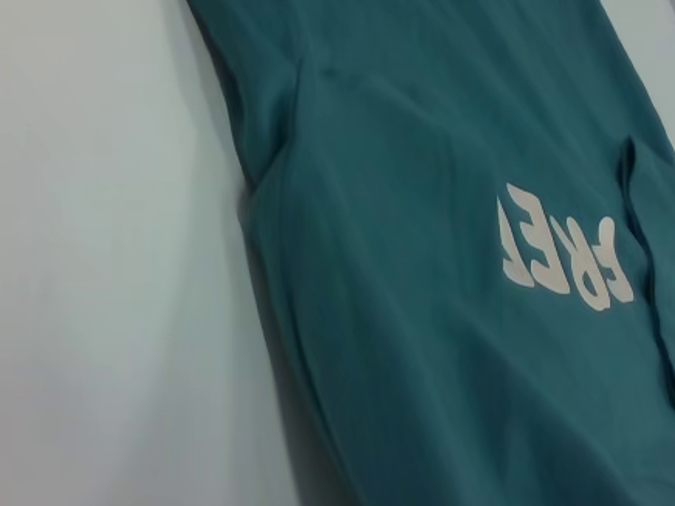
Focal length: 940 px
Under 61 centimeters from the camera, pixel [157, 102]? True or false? True
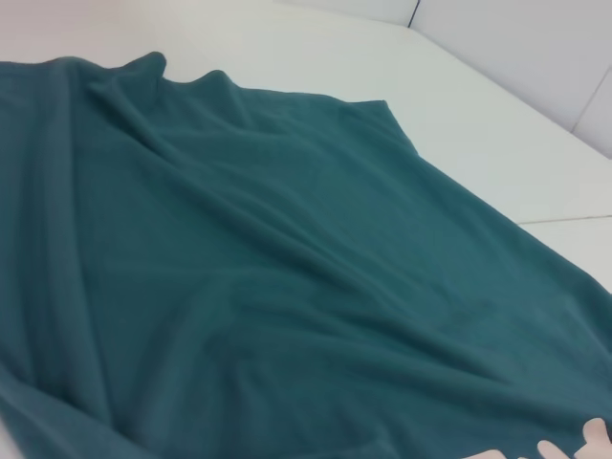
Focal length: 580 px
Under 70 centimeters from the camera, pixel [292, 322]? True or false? True
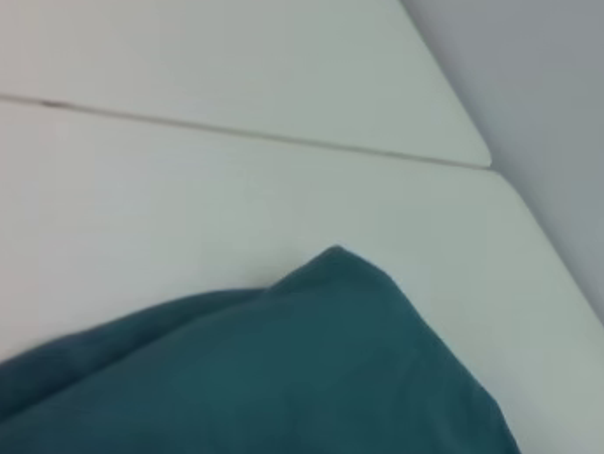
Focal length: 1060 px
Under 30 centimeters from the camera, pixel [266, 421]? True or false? False
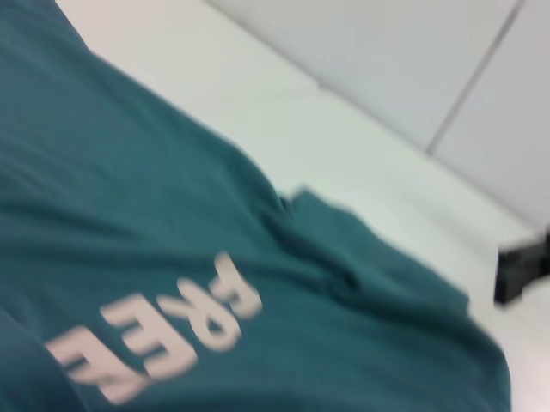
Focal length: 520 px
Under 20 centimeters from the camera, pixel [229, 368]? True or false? False
